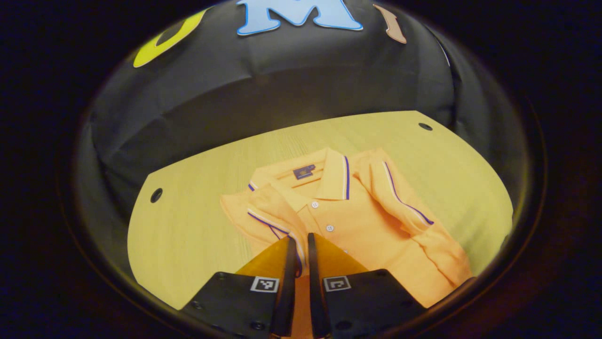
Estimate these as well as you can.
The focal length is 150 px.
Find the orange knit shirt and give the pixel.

column 371, row 226

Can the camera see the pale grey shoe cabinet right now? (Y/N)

N.

